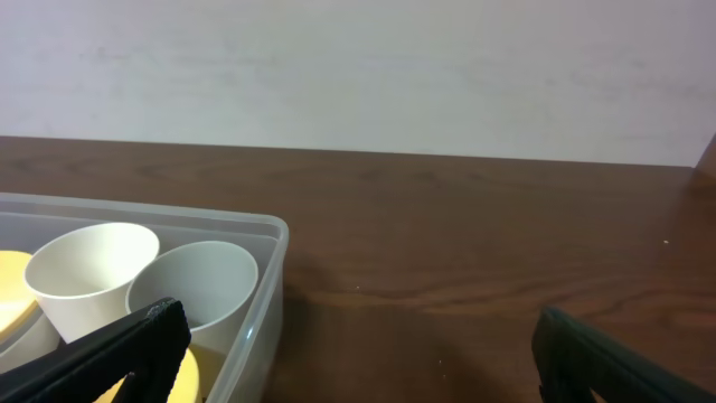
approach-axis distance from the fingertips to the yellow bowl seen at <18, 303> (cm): 10.7
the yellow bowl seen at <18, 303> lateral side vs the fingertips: left
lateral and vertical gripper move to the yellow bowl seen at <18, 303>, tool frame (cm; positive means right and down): [-21.4, 8.4]
